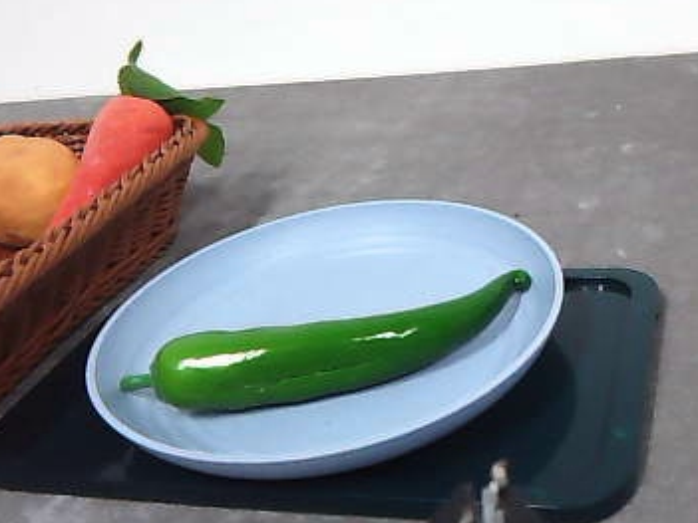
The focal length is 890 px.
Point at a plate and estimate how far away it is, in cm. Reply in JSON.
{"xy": [394, 253], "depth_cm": 45.8}
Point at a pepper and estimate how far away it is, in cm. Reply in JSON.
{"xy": [261, 366], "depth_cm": 35.3}
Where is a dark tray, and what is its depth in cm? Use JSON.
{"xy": [571, 426], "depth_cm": 33.7}
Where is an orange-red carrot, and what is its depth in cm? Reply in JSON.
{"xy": [130, 128], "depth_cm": 49.6}
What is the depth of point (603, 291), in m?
0.42
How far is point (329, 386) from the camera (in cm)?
36.1
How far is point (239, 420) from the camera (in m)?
0.36
